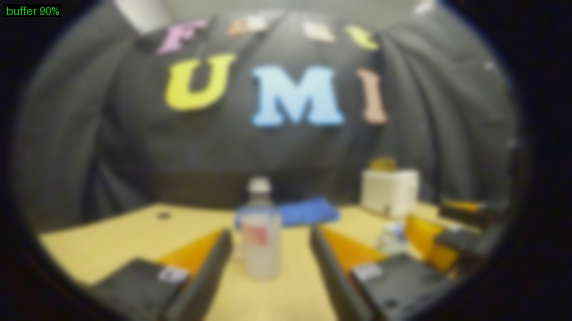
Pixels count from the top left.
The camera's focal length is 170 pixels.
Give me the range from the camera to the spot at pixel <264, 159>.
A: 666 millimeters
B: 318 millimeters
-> A
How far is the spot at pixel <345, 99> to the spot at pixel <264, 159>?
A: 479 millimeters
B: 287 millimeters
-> A
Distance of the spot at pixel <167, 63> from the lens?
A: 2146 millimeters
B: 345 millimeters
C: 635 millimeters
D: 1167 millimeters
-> C
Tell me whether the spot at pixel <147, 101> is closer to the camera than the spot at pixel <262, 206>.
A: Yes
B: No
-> B
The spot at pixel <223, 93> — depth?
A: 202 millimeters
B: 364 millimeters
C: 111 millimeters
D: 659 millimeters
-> D
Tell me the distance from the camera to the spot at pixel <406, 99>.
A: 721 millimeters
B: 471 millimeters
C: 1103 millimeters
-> A
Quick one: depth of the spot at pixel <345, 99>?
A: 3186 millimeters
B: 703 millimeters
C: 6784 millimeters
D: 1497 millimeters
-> B
